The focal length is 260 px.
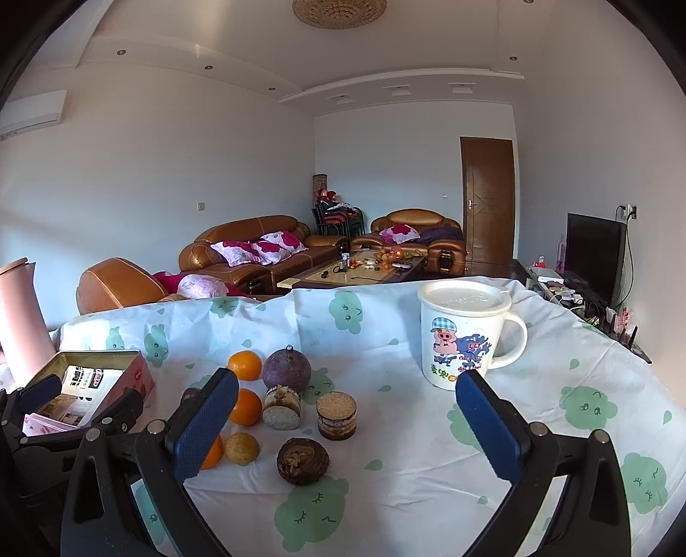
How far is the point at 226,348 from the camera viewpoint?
1.056 feet

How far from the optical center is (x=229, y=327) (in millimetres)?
326

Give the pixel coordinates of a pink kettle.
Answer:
(19, 317)

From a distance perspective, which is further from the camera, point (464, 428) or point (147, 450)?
point (464, 428)

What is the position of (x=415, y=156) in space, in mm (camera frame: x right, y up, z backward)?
(1132, 2270, -3786)

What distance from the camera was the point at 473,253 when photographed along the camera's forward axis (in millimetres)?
3939

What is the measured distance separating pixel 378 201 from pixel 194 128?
3.077 metres

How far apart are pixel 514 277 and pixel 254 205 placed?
3.785 m

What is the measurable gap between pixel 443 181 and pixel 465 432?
14.165 feet

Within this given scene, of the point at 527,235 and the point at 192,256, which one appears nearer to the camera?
the point at 192,256

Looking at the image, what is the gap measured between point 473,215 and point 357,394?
14.081 ft

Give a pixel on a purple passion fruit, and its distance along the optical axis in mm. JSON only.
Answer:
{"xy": [286, 369], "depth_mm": 241}

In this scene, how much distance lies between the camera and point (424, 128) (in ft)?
11.695

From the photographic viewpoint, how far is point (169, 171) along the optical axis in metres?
2.071

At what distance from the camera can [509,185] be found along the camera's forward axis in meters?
3.369

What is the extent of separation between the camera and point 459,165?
11.729 feet

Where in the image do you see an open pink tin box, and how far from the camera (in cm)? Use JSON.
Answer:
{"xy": [129, 373], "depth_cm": 20.8}

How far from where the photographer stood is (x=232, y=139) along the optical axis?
8.954ft

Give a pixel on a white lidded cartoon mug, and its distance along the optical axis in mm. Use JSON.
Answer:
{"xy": [465, 334], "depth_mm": 217}

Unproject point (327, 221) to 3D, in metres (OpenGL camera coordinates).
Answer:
(-0.297, 1.168, -4.074)

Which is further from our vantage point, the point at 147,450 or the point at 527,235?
the point at 527,235
